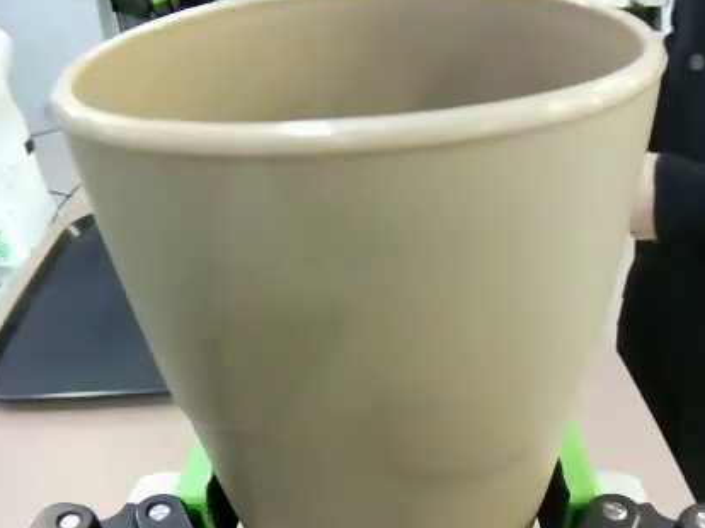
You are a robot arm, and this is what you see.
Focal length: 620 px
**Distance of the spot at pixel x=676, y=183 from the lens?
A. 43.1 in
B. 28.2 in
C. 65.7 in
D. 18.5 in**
D. 18.5 in

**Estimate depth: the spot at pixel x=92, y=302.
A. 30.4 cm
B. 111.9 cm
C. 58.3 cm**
C. 58.3 cm

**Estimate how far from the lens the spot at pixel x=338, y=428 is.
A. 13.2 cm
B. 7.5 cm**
B. 7.5 cm

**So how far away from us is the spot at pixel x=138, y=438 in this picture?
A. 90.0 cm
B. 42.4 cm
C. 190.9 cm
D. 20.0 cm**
B. 42.4 cm

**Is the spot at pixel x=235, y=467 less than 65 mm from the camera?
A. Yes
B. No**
B. No

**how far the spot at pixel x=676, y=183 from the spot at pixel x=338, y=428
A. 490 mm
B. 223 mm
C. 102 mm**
A. 490 mm

